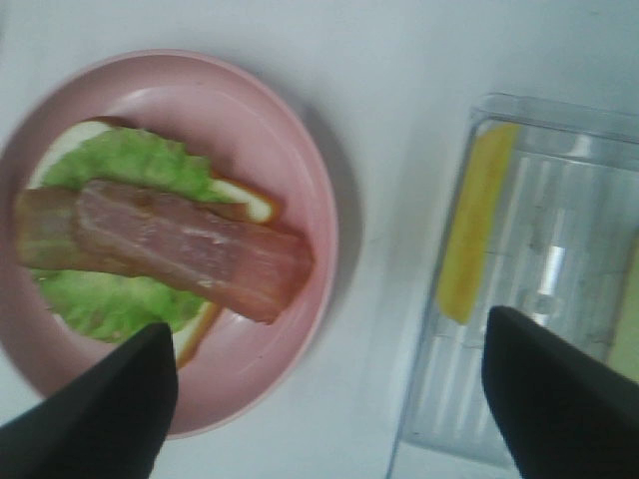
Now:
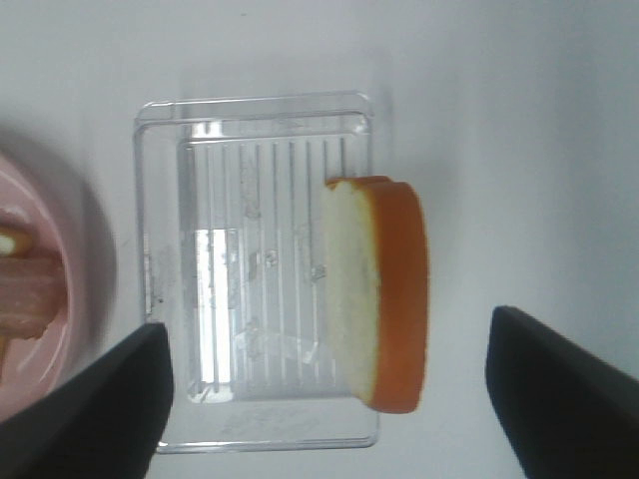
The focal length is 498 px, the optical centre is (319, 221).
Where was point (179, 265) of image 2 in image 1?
[431, 281]
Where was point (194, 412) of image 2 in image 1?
[402, 454]
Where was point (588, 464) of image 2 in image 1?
on the gripper
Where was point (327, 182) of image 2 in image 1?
out of view
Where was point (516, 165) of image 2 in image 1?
out of view
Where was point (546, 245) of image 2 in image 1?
out of view
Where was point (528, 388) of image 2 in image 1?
on the gripper
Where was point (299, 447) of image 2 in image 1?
out of view
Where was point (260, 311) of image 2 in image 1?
hidden
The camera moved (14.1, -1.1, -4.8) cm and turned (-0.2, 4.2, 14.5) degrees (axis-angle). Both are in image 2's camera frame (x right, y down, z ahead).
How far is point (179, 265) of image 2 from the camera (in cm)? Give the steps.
In image 1: (431, 281)
Lens distortion: small
Corrected for the turn = (431, 281) rotated by (0.2, -4.2, -14.5) degrees = (405, 253)
Parallax in x = 405 - 179 = 226 px
Pixels from centre = 405 - 319 = 86 px
Depth = (focal length * move right - pixels from centre * move ahead) / parallax = (498 * 14.1 - 86 * (-4.8)) / 226 = (7021.8 - (-412.8)) / 226 = 7434.6 / 226 = 32.9 cm
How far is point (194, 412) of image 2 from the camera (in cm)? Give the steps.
In image 1: (402, 454)
Lens distortion: small
Corrected for the turn = (402, 454) rotated by (0.2, -4.2, -14.5) degrees = (420, 426)
Parallax in x = 420 - 194 = 226 px
Pixels from centre = 420 - 319 = 101 px
Depth = (focal length * move right - pixels from centre * move ahead) / parallax = (498 * 14.1 - 101 * (-4.8)) / 226 = (7021.8 - (-484.8)) / 226 = 7506.6 / 226 = 33.2 cm
